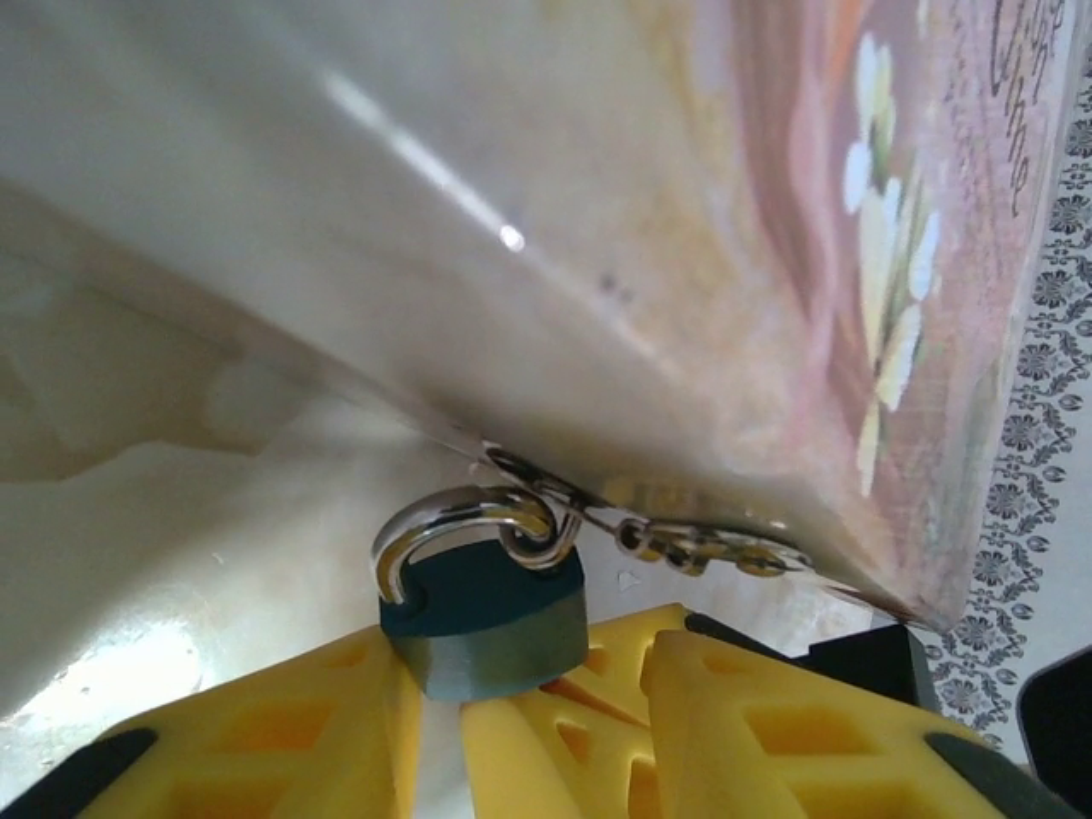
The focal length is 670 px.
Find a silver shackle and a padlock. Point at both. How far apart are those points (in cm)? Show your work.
Silver shackle: at (533, 538), depth ≈ 8.8 cm
Padlock: at (483, 618), depth ≈ 8.3 cm
Gap in the image plane ≈ 1.1 cm
Depth gap = 8.8 − 8.3 = 0.5 cm
Distance = √(gap in the image plane² + depth gap²) = √(1.1² + 0.5²) = 1.2 cm
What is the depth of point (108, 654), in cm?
9.4
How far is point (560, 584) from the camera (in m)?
0.088
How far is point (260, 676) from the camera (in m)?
0.075
